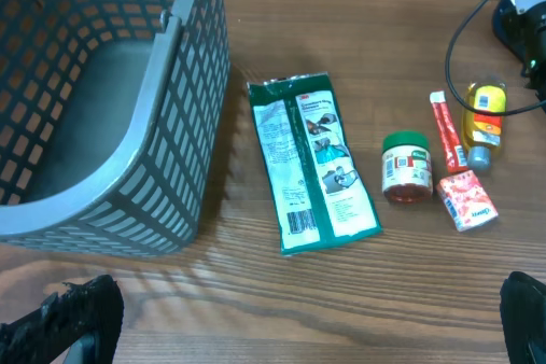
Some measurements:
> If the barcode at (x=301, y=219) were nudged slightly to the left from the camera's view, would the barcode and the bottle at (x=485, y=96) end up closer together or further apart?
Further apart.
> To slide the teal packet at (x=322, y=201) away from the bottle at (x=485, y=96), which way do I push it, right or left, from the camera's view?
Left.
